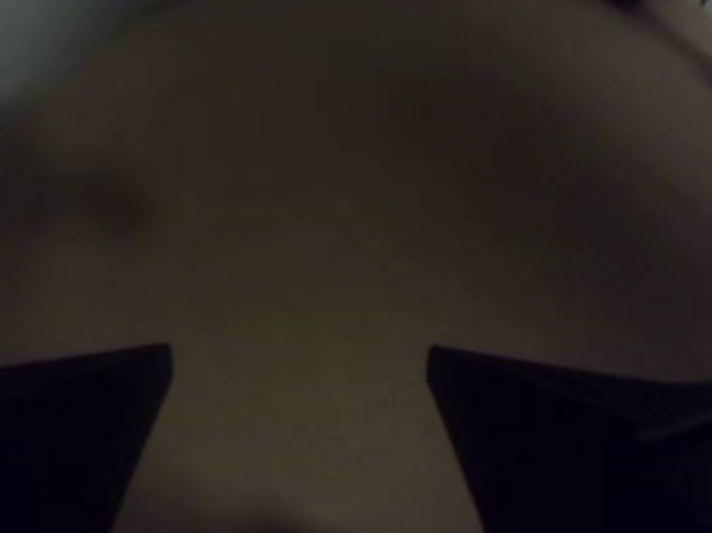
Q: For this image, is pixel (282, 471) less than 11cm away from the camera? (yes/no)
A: no
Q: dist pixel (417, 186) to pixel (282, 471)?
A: 22.4cm
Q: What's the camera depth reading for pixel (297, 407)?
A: 26.5cm
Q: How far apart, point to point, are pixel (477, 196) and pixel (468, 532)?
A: 24.1cm
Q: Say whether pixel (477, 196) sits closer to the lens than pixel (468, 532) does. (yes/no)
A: no
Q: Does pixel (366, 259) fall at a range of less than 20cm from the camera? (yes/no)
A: no
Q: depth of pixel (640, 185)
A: 33.6cm
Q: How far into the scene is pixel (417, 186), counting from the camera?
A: 32.7cm
